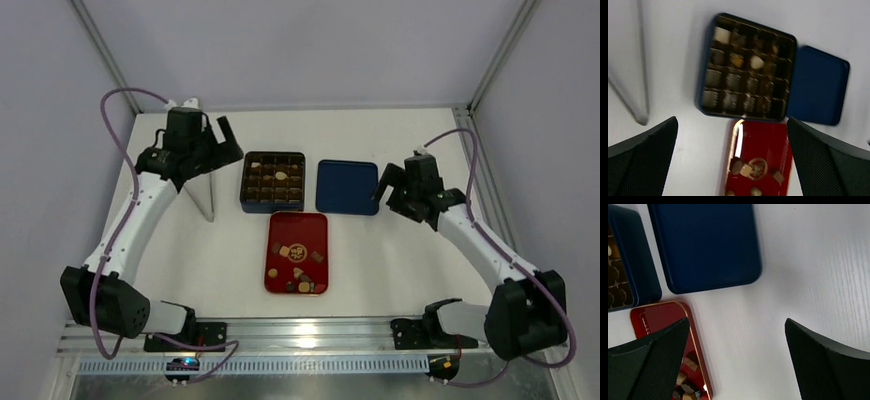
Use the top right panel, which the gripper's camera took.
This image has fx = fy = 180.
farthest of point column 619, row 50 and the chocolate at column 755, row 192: chocolate at column 755, row 192
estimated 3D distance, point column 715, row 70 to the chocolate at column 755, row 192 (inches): 11
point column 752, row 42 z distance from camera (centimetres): 36
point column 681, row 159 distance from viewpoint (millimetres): 359
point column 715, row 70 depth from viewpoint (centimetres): 36
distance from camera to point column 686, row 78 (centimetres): 35
